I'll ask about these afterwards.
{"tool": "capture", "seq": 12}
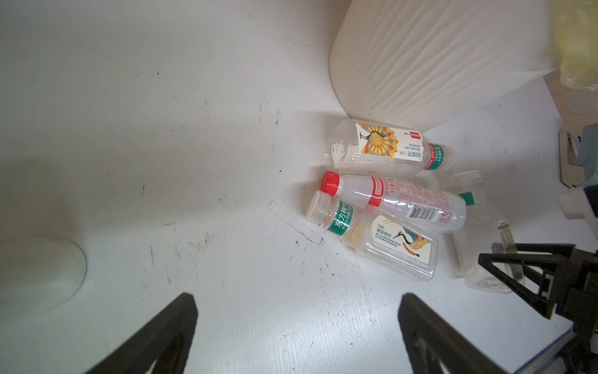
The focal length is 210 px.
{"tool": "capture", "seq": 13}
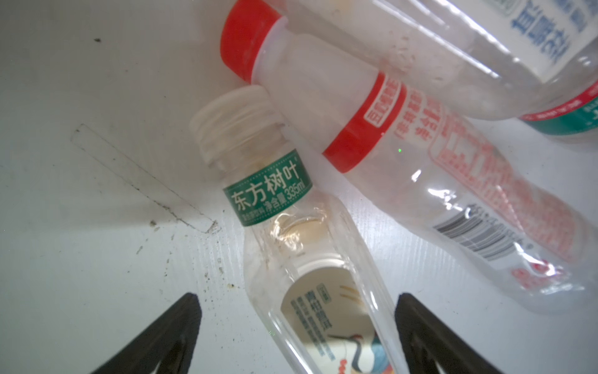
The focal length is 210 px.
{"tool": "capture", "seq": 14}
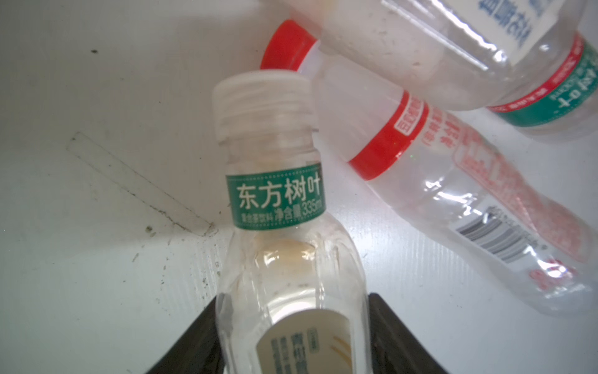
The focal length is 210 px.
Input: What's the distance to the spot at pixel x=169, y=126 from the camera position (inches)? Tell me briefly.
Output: Estimated at 4.6 inches.
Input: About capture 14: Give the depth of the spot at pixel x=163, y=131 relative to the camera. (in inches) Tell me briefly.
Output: 4.6 inches from the camera.
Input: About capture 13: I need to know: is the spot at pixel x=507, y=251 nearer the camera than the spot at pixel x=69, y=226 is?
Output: Yes
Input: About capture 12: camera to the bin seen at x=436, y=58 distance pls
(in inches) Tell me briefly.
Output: Estimated at 8.2 inches.
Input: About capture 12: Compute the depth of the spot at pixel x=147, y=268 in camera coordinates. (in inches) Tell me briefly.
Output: 8.6 inches from the camera.
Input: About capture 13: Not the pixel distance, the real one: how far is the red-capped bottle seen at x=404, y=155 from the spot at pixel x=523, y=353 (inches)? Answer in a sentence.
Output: I'd say 10.5 inches.
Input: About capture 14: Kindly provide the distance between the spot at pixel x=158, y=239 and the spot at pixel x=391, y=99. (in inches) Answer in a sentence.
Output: That's roughly 5.8 inches.
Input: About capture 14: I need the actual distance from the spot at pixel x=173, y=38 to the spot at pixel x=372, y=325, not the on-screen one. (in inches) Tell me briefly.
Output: Looks like 6.2 inches.
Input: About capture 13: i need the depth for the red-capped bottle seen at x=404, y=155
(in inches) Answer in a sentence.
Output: The red-capped bottle seen at x=404, y=155 sits about 3.4 inches away.
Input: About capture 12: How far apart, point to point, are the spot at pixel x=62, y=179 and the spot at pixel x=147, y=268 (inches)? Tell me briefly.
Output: ~4.7 inches
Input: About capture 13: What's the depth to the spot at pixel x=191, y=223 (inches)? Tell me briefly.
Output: 5.1 inches, roughly.
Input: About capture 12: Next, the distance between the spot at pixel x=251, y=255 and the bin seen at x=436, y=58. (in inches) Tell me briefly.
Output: Just about 11.1 inches.
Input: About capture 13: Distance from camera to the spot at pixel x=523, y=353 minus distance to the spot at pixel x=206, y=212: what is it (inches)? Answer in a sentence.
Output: The spot at pixel x=523, y=353 is farther by 2.9 inches.
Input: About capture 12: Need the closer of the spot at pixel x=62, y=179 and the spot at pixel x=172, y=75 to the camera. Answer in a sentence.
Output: That's the spot at pixel x=62, y=179.
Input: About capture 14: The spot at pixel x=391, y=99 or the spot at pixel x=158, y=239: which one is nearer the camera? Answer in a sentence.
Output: The spot at pixel x=391, y=99 is closer.
